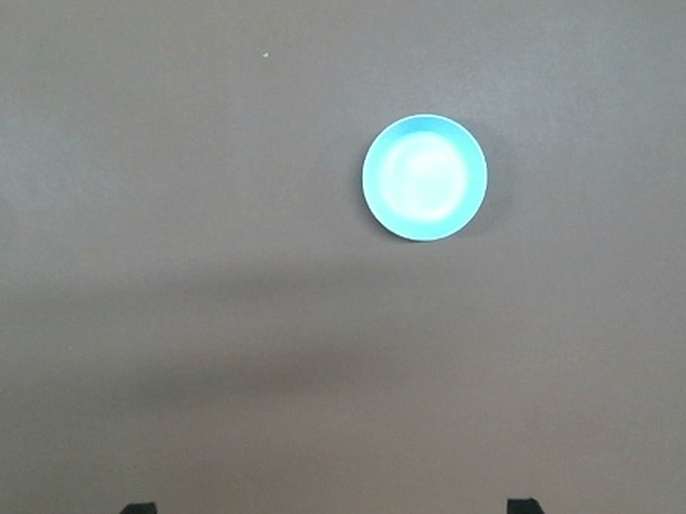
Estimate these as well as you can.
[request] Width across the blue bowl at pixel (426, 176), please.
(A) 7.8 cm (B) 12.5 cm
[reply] B
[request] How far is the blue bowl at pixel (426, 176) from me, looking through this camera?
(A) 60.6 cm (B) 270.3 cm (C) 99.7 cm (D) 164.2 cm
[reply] A
